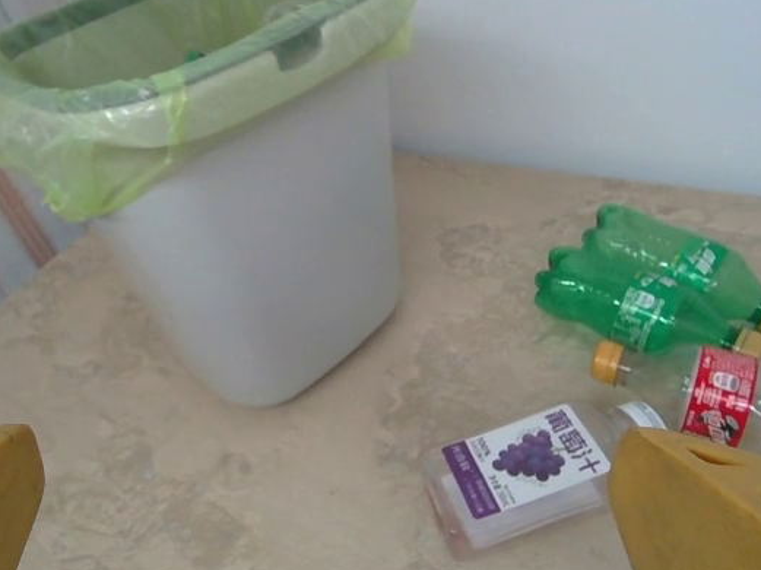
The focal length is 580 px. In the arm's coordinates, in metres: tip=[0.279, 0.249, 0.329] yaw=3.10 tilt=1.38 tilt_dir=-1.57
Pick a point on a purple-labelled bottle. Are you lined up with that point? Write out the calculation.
Purple-labelled bottle: pixel (522, 474)
Going straight down, the gripper lands: below the image
Error right in the image ~ 0.069 m
Error up in the image ~ 0.146 m
Image right, in the arm's axes = (cos(yaw), sin(yaw)) = (cos(3.10), sin(3.10)) = (-0.999, 0.042)
Image up, in the arm's axes = (-sin(yaw), cos(yaw)) = (-0.042, -0.999)
Move = error right * image right + error up * image up = 0.069 * (-0.999, 0.042) + 0.146 * (-0.042, -0.999) = (-0.075, -0.143) m
New position = tip + move = (0.279, 0.249) + (-0.075, -0.143) = (0.204, 0.106) m
Distance to move = sqrt((-0.075)**2 + (-0.143)**2) = 0.161 m
Lined up (within 0.02 m)? 0.161 >= 0.02, so no
